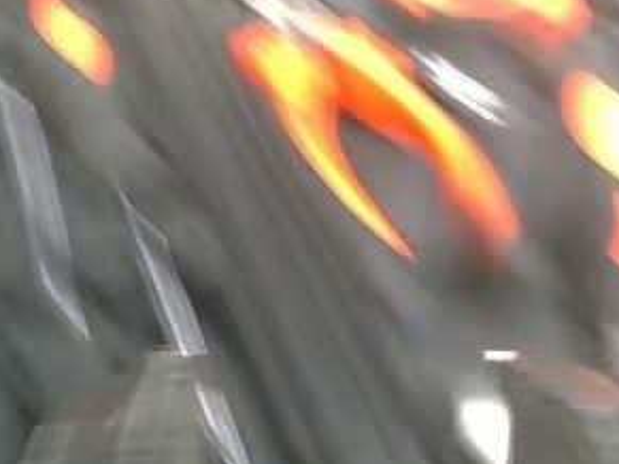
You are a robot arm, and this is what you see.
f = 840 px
Checking point [517, 386] against point [43, 79], the one with less depth is point [517, 386].
Point [517, 386] and point [458, 301] are 113 millimetres apart.
Between point [352, 382] and point [477, 45], the one more in the foreground is point [352, 382].
The camera is separated from point [517, 450] by 89 millimetres.
The estimated depth of point [41, 343] from the camera is 187 millimetres.
The straight-line distance between point [43, 79] and point [517, 450] is 202 millimetres.
